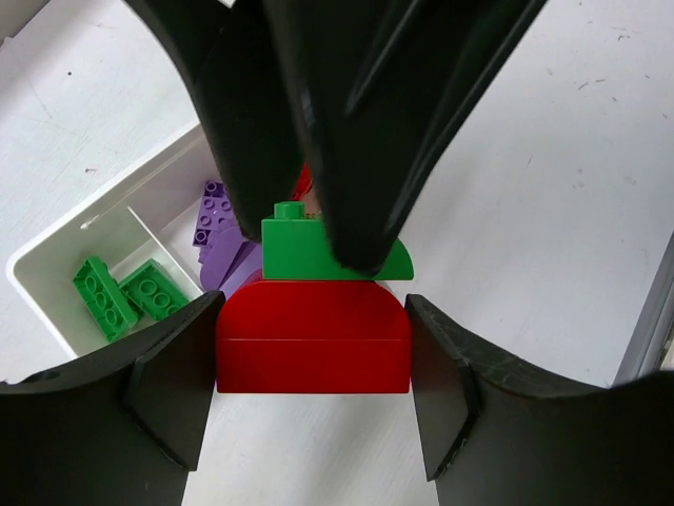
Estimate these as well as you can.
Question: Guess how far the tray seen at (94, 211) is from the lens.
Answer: I'd say 30.6 centimeters.

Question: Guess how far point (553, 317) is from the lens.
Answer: I'd say 38.4 centimeters.

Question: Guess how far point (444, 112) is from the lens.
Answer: I'd say 9.1 centimeters.

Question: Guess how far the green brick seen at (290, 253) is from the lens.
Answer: I'd say 13.0 centimeters.

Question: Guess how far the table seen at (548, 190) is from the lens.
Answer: I'd say 41.8 centimeters.

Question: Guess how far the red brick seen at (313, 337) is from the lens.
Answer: I'd say 13.3 centimeters.

